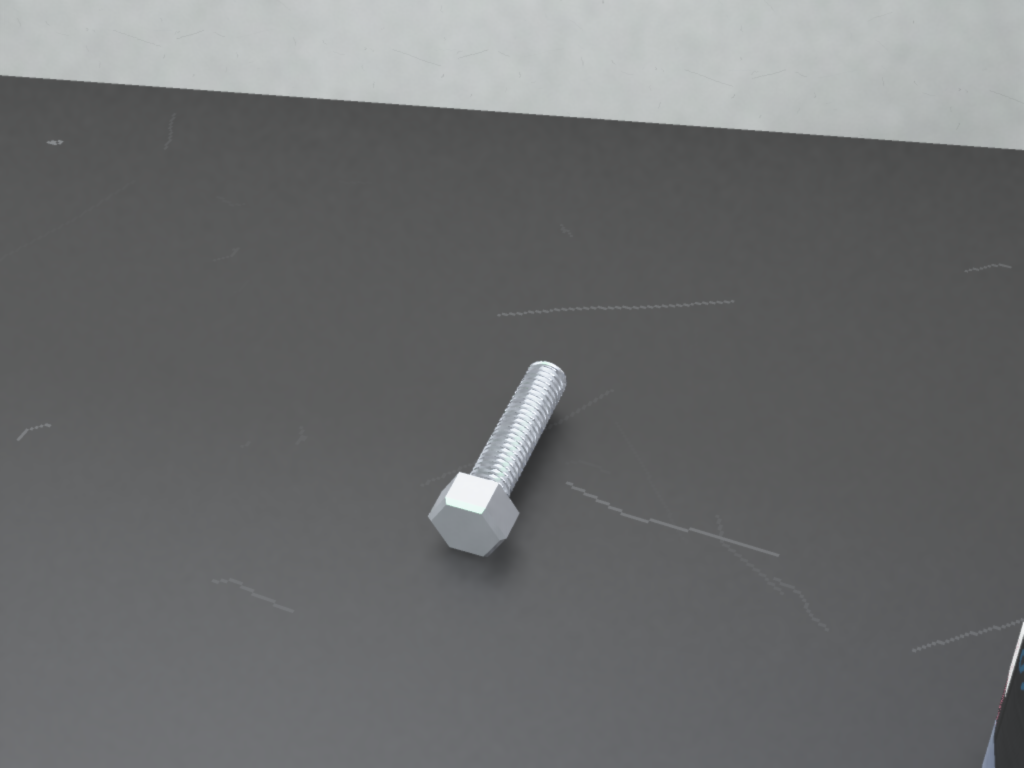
depth of the bolt at <486, 492> ... 0.288m
the surface at <849, 485> compared to the surface at <921, 117>, nearer ... the surface at <849, 485>
measured depth of the surface at <1011, 97> ... 0.366m
more distant: the surface at <795, 12> or the surface at <910, 486> ... the surface at <795, 12>
distance the bolt at <486, 492> to the surface at <910, 486> ... 0.076m
